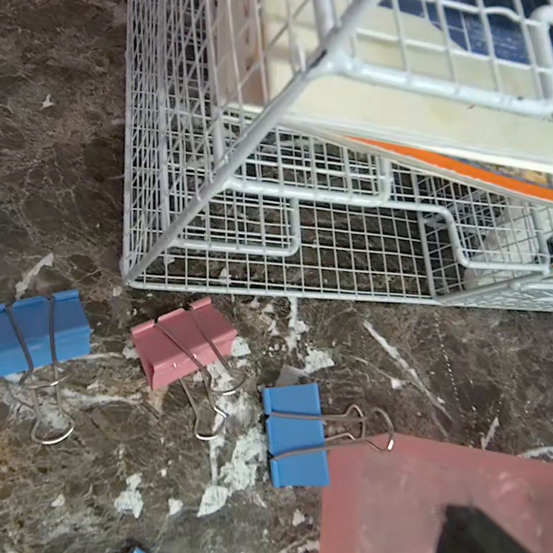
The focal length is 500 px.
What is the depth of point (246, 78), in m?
0.139
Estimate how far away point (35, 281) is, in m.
0.269
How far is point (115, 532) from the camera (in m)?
0.250
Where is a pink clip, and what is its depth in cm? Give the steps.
Location: (196, 326)
Edge pixels: (141, 360), (230, 323)
Apparent size = √((230 − 141)² + (360 − 323)²) = 96 px
True size ≈ 5.1 cm
Depth = focal length × true size / apparent size = 500 × 5.1 / 96 = 26.6 cm
